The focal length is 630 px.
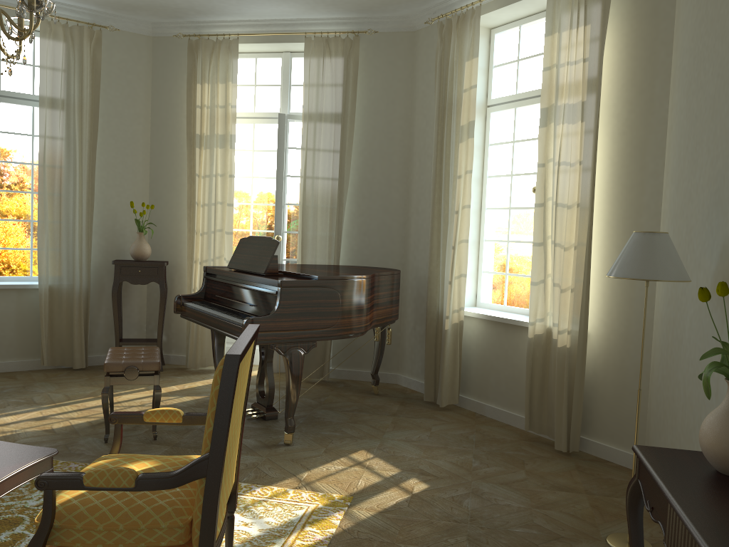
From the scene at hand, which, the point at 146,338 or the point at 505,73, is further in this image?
the point at 146,338

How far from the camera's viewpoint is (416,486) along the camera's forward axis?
3.75m

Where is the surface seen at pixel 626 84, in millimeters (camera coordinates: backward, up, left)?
(-4268, 1278, -1769)

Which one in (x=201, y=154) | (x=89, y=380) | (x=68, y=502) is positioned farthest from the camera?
(x=201, y=154)

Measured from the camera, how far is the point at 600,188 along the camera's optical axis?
4.43 metres

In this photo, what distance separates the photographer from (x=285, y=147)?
6518 millimetres

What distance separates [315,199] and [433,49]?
180 cm

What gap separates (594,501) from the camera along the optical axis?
12.0ft

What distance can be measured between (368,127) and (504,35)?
60.7 inches

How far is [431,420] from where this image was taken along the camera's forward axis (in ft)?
16.8

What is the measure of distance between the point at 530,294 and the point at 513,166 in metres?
1.36

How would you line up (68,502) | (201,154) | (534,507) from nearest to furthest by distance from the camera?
(68,502)
(534,507)
(201,154)

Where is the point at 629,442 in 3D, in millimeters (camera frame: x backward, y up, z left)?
(-4237, -1135, -1780)

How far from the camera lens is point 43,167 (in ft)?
19.9

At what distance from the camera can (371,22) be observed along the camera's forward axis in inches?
244

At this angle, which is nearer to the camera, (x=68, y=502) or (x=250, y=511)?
(x=68, y=502)

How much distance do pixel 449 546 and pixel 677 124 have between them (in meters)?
2.77

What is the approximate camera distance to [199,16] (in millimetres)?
6325

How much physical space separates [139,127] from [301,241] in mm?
2206

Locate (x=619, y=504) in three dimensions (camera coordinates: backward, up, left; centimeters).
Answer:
(-362, -132, -146)

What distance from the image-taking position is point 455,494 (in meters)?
3.66

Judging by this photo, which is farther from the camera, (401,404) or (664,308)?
(401,404)

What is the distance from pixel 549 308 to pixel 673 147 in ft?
4.69
